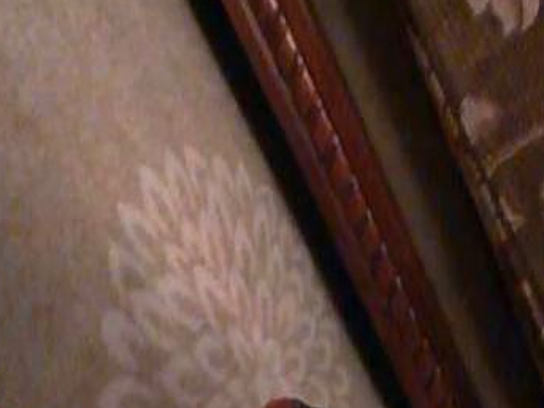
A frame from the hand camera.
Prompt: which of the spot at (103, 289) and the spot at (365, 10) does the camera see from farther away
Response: It's the spot at (365, 10).

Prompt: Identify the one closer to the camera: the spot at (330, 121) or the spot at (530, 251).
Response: The nearer one is the spot at (530, 251).

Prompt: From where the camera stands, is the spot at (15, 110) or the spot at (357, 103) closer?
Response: The spot at (15, 110) is closer.

